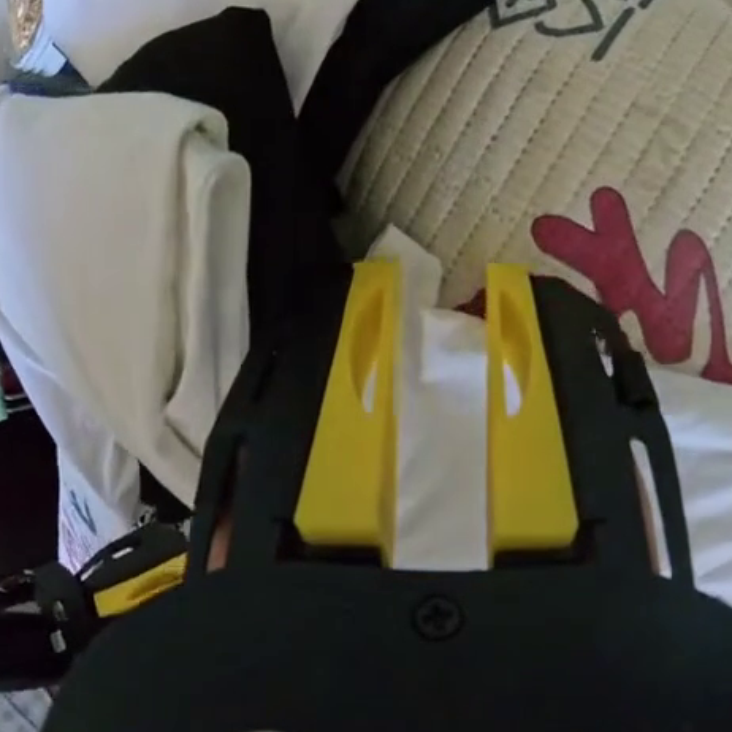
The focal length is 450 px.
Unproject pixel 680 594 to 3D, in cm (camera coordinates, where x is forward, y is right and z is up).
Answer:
(4.6, 3.9, -3.3)

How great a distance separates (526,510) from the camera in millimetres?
64

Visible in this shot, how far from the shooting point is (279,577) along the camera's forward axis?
5.7cm

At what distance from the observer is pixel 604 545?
0.189 ft

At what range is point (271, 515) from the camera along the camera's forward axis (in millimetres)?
69

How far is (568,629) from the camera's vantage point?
0.154 ft

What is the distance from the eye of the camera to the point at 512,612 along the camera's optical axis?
50mm

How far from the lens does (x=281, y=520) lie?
69 millimetres

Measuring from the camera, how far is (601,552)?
0.057 meters

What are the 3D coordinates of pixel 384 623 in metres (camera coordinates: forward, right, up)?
(0.051, 0.001, -0.032)

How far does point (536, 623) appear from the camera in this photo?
0.159 feet

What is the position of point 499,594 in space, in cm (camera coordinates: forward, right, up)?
(5.2, 1.6, -2.9)
